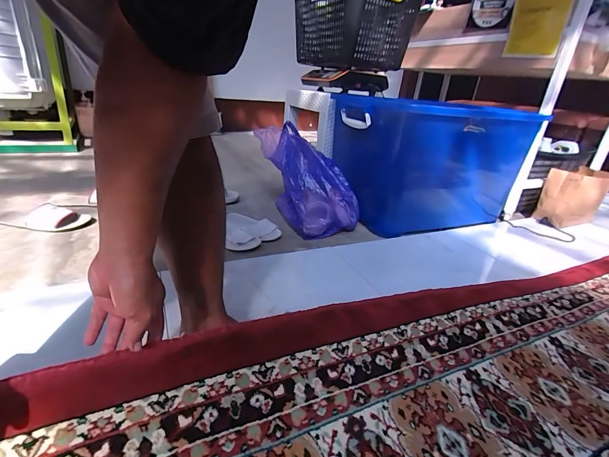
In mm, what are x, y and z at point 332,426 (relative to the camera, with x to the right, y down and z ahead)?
(38, 278, 461)

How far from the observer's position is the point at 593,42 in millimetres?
1398

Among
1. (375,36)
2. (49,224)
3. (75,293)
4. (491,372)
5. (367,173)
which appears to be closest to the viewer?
(491,372)

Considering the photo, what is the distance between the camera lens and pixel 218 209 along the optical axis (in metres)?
0.49

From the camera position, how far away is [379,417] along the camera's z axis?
0.49 metres

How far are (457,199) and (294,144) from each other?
726mm

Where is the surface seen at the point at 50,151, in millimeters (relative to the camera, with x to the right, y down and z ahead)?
(-1393, -425, 1703)

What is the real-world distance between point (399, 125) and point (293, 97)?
0.80 meters

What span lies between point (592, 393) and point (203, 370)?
67.0 centimetres

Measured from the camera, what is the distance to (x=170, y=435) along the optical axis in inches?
15.37

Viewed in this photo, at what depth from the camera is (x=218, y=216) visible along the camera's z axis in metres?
0.50

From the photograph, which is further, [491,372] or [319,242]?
[319,242]

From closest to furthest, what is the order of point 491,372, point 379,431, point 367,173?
point 379,431 < point 491,372 < point 367,173

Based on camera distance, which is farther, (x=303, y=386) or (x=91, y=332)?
(x=303, y=386)

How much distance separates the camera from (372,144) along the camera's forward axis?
1181 millimetres

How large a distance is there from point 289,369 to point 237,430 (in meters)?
0.10

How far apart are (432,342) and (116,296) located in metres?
0.54

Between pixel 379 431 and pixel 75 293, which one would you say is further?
pixel 75 293

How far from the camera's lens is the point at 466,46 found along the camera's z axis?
1650mm

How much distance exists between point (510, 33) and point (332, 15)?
799 mm

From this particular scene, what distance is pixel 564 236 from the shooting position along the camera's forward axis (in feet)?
4.44

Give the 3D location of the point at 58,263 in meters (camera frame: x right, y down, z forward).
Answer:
(-0.641, 0.091, 0.816)

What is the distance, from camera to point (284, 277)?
3.036ft
